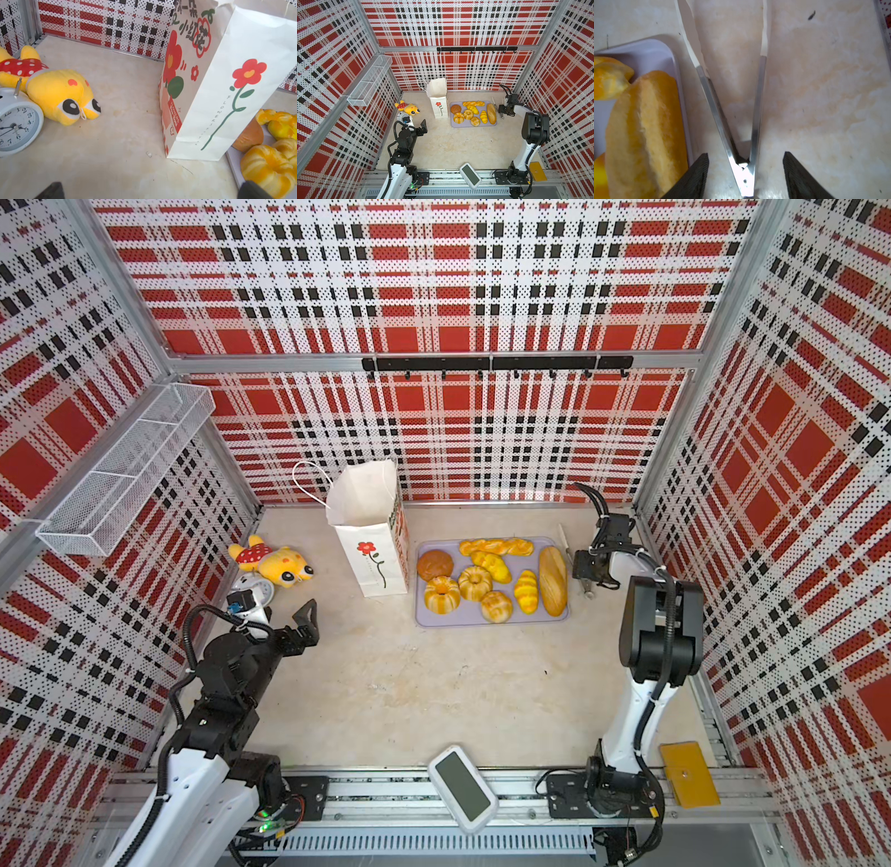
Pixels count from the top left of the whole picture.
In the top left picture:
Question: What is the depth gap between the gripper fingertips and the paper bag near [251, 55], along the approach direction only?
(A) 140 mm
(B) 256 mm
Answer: A

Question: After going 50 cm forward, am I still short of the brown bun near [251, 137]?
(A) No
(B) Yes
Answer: A

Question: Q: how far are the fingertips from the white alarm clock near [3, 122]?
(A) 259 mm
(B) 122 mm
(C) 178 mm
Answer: A

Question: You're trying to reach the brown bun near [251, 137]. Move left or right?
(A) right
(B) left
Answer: A

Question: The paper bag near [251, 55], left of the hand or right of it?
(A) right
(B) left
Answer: A

